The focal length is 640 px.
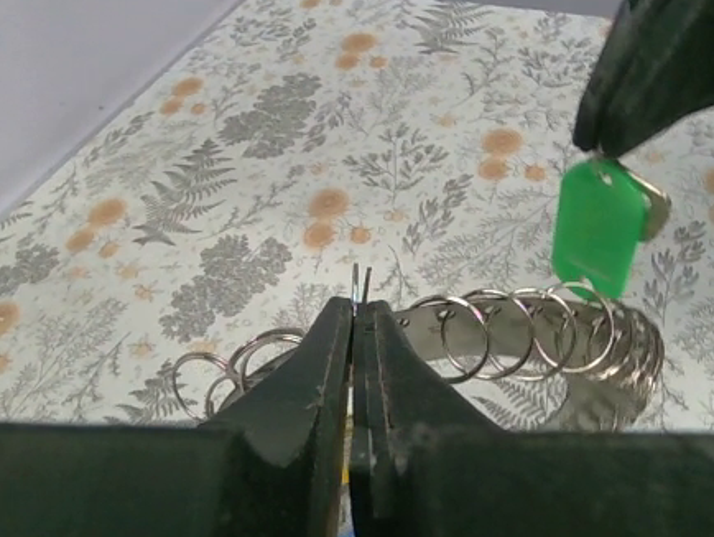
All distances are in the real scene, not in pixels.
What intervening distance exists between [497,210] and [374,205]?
0.115m

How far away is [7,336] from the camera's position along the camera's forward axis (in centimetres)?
58.0

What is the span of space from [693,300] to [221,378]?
1.201 ft

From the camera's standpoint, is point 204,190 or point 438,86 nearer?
point 204,190

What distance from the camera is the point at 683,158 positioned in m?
0.569

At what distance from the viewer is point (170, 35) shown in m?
0.854

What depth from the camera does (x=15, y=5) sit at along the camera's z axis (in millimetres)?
664

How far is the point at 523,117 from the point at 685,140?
152 millimetres

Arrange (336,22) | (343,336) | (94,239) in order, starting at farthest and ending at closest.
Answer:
(336,22) → (94,239) → (343,336)

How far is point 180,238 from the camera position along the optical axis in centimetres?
62.2

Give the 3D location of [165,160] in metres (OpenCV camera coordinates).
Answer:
(-0.212, -0.120, 0.704)

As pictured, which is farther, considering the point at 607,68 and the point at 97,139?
the point at 97,139

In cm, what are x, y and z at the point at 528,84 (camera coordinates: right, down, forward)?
(18.5, -19.7, 67.5)

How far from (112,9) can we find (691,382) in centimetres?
73.8

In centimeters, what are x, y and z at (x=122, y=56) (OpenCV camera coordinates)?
(-29.7, -26.8, 79.8)

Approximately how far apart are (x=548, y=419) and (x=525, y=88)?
385 millimetres

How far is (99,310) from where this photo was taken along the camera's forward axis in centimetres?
58.0

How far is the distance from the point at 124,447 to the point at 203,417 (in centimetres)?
48.1

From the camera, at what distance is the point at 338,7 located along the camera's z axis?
85.6 centimetres

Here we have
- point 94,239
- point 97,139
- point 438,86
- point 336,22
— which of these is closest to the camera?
point 94,239

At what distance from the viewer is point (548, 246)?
53.4 centimetres

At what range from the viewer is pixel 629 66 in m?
0.130

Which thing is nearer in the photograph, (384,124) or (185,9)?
(384,124)
